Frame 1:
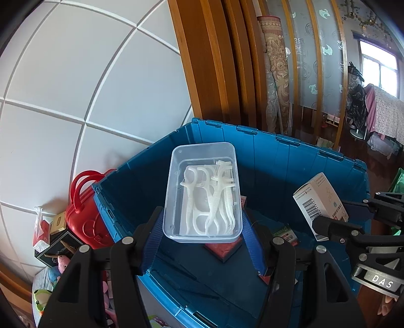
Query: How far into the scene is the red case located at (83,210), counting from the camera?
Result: Depth: 369 millimetres.
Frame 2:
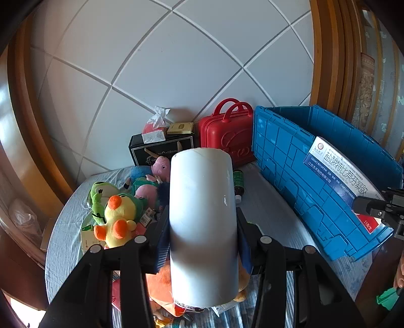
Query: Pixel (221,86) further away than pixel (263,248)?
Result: Yes
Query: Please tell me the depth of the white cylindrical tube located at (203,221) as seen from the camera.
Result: That's 81 millimetres.
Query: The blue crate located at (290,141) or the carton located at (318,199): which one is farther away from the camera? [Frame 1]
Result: The blue crate, I'd say.
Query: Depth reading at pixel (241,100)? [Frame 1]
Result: Roughly 710 millimetres from the viewpoint.
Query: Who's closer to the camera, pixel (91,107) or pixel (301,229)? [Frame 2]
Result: Pixel (301,229) is in front.
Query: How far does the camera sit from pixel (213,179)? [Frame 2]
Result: It's 90 millimetres away.
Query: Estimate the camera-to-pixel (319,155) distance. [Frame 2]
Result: I'd say 140 millimetres.
